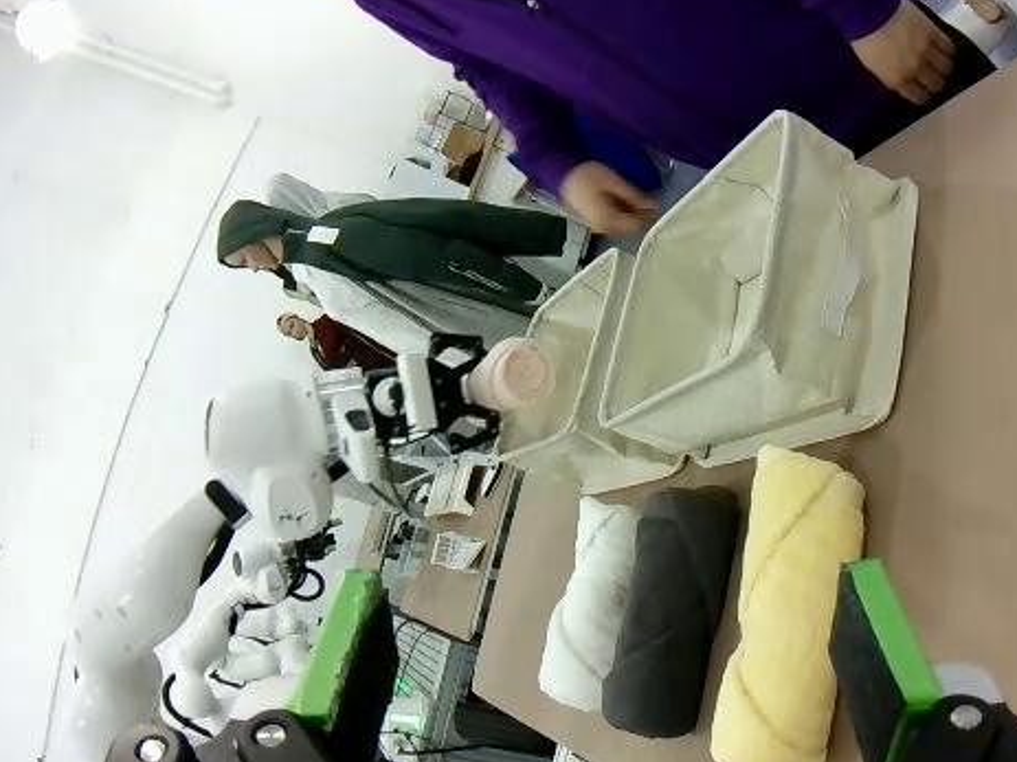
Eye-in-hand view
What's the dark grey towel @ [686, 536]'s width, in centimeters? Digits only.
8.0
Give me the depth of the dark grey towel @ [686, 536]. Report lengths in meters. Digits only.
0.653
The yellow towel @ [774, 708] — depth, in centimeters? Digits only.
46.5
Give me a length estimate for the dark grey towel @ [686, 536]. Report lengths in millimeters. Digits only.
209
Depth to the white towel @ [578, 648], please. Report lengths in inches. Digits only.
29.3
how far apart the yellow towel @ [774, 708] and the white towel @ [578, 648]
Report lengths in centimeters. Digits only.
31.6
